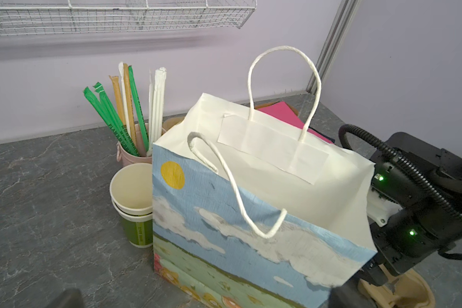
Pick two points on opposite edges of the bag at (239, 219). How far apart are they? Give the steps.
Real size ≈ 30.1 cm
Edge pixels: (172, 283), (324, 140)
Apparent size = √((324 − 172)² + (283 − 140)²) = 209 px
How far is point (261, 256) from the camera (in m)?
0.265
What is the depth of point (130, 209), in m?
0.371
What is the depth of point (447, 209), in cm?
28.3
